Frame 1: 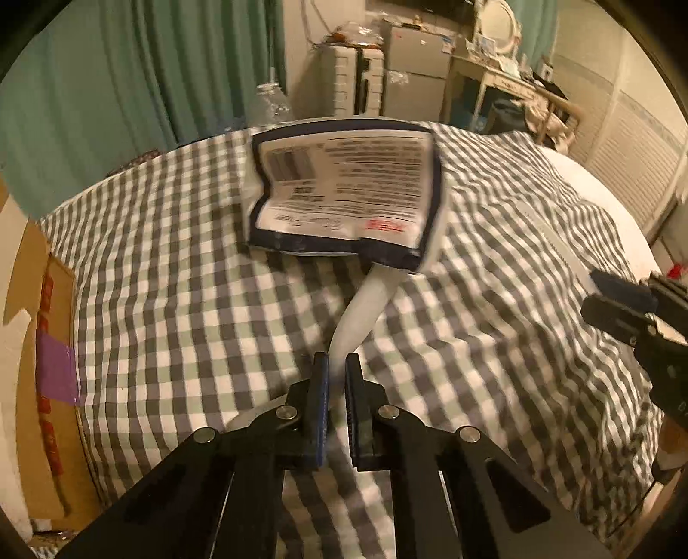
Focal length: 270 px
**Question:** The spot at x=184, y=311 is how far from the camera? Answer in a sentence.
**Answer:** The spot at x=184, y=311 appears at a camera distance of 14.2 cm.

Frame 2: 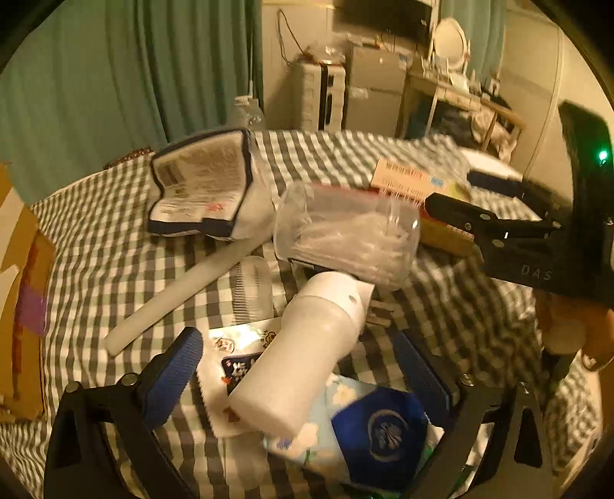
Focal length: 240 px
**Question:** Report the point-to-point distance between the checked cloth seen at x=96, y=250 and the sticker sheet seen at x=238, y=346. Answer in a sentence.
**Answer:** Measured in 3D, the distance from the checked cloth seen at x=96, y=250 to the sticker sheet seen at x=238, y=346 is 19.1 cm.

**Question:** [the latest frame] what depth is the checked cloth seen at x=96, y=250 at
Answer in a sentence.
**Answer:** Looking through the camera, the checked cloth seen at x=96, y=250 is about 17.7 cm away.

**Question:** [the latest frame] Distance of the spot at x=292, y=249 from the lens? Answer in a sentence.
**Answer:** Seen from the camera, the spot at x=292, y=249 lies at a depth of 14.8 cm.

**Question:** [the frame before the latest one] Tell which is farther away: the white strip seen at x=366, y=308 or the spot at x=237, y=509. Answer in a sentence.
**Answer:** Of the white strip seen at x=366, y=308 and the spot at x=237, y=509, the more remote from the camera is the white strip seen at x=366, y=308.

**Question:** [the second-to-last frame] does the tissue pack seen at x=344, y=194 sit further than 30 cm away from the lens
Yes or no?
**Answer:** No

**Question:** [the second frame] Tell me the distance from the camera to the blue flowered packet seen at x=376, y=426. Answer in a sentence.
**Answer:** Measured from the camera, the blue flowered packet seen at x=376, y=426 is 7.9 cm away.

